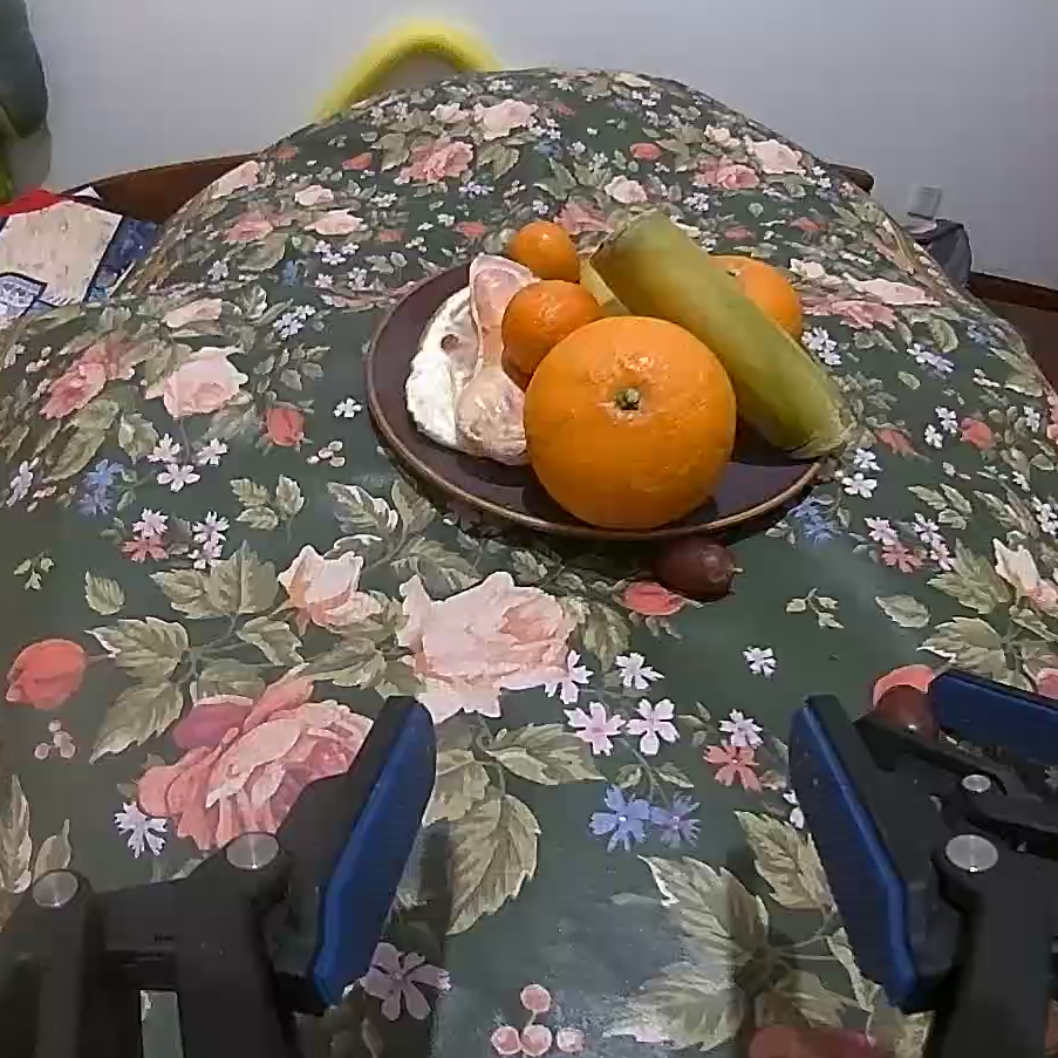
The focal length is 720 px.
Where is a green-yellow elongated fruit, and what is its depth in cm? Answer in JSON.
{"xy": [656, 271], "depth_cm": 24.6}
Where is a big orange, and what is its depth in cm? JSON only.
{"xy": [629, 408], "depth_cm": 20.3}
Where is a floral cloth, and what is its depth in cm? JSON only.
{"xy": [135, 588], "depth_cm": 19.0}
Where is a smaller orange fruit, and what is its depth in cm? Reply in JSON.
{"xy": [545, 250], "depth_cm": 29.2}
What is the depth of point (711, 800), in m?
0.173
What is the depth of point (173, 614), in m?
0.188
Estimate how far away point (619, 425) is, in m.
0.203
